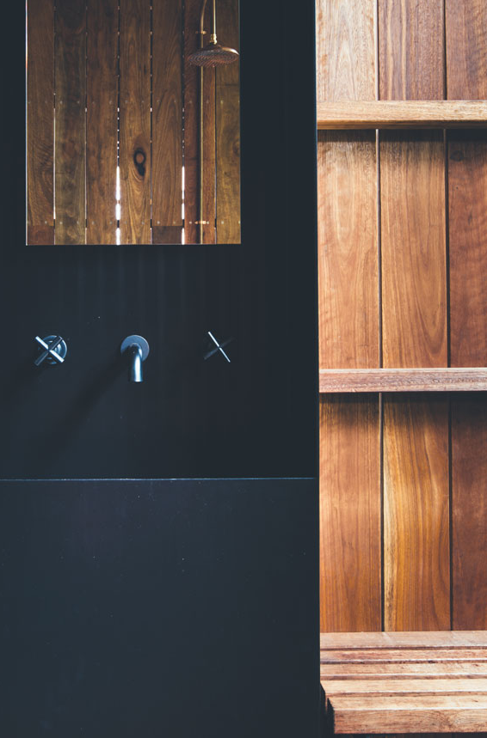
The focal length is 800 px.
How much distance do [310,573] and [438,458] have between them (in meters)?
0.62

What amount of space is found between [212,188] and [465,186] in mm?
712

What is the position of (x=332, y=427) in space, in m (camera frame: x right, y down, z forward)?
(0.20, 0.13, 1.80)

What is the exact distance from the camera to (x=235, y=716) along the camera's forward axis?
1322 millimetres

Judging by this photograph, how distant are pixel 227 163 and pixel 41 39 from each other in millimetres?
389

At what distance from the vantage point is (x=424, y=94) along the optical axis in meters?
1.79

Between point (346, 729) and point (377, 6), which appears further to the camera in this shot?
point (377, 6)

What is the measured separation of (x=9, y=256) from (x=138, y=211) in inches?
9.4

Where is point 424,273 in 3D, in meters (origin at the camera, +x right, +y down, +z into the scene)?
(0.40, -0.22, 1.80)

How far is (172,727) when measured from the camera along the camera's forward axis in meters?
1.31

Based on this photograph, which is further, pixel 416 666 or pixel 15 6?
pixel 416 666

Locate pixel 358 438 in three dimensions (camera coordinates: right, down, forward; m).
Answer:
(0.26, 0.15, 1.81)

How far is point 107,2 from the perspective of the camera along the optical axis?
4.40 feet

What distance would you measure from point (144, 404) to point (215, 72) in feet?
1.94

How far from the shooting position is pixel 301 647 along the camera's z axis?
4.33 ft

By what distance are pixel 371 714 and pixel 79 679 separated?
532 mm

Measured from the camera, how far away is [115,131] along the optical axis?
4.41ft

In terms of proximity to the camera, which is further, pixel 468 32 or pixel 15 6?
pixel 468 32

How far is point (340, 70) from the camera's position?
5.79ft

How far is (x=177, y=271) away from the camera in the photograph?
54.1 inches

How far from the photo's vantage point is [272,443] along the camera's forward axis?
1402 millimetres
